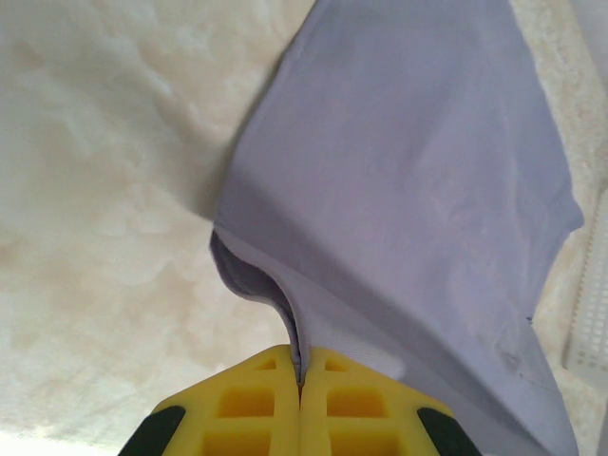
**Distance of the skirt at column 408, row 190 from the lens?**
11.4 inches

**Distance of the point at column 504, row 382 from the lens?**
15.5 inches

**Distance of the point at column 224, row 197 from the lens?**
8.1 inches

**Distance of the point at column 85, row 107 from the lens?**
6.5 inches

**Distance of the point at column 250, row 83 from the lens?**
8.4 inches

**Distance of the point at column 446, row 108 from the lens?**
12.3 inches

